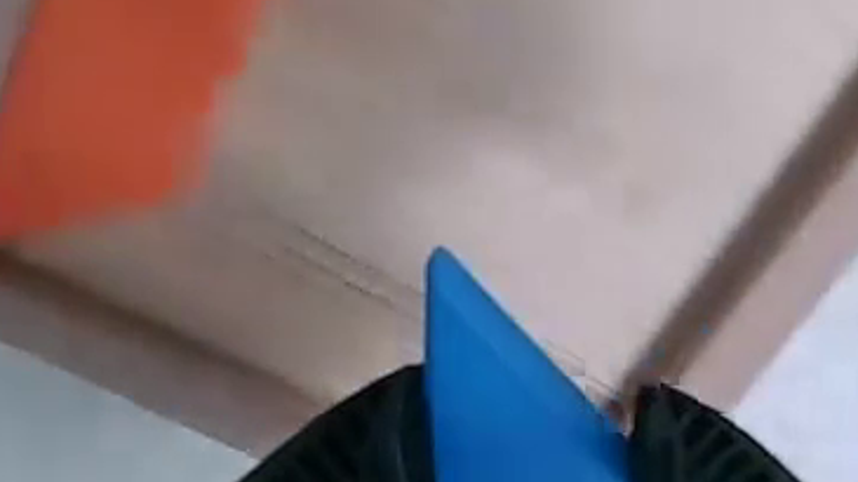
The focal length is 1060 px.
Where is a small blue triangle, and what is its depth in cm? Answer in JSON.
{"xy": [534, 476], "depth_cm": 12.0}
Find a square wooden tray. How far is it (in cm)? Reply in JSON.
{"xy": [628, 34], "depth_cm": 14.3}
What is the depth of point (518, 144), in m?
0.151
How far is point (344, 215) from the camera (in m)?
0.157
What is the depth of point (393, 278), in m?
0.162
